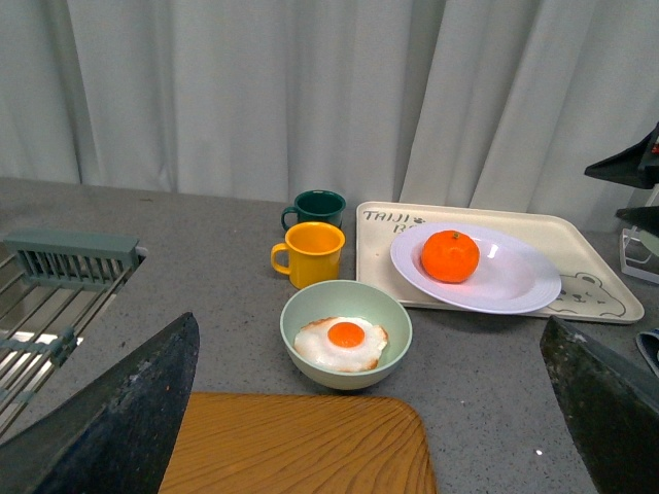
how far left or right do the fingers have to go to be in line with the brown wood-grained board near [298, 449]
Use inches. To line the gripper up with the brown wood-grained board near [298, 449], it needs to move 1.4 in left.
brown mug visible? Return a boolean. false
